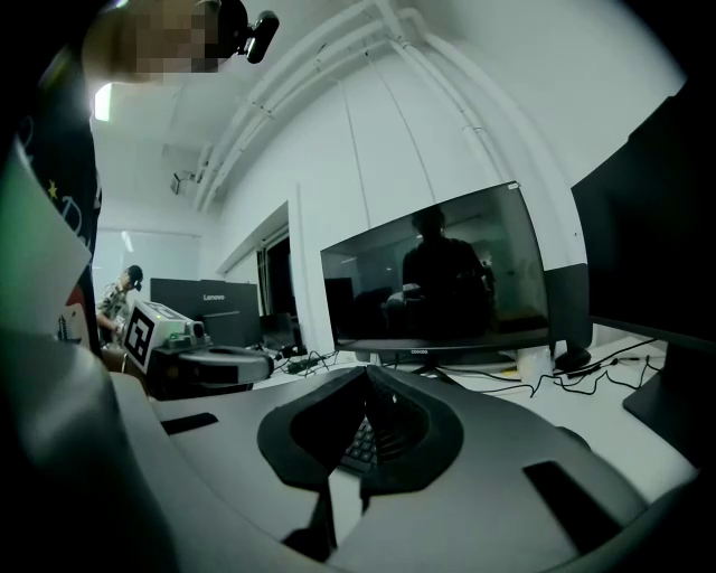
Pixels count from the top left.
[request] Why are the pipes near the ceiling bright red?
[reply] The pipes near the ceiling are white, not red.
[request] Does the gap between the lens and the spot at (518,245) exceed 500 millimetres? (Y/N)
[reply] N.
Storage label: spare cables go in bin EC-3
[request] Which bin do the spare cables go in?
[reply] EC-3
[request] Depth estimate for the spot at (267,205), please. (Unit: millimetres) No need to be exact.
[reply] 1245 millimetres.
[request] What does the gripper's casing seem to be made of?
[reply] Grey plastic
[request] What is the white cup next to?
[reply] The white cup is on the desk next to the base of the monitor.
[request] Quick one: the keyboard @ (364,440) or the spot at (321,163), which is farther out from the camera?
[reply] The spot at (321,163).
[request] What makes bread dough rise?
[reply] Yeast
